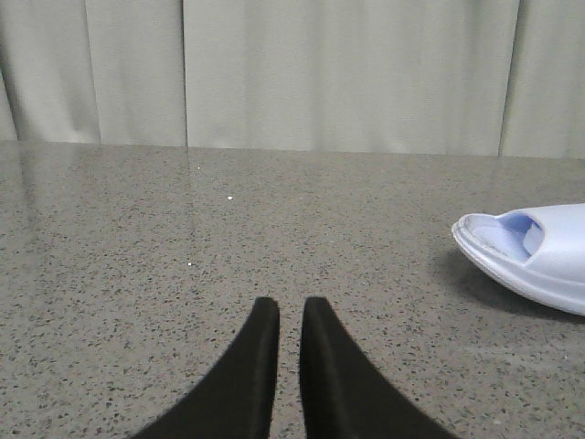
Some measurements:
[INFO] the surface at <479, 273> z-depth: 13 in
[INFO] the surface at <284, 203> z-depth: 18 in
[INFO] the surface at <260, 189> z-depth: 19 in
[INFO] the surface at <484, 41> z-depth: 23 in
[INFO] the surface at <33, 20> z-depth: 21 in
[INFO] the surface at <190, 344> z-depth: 10 in
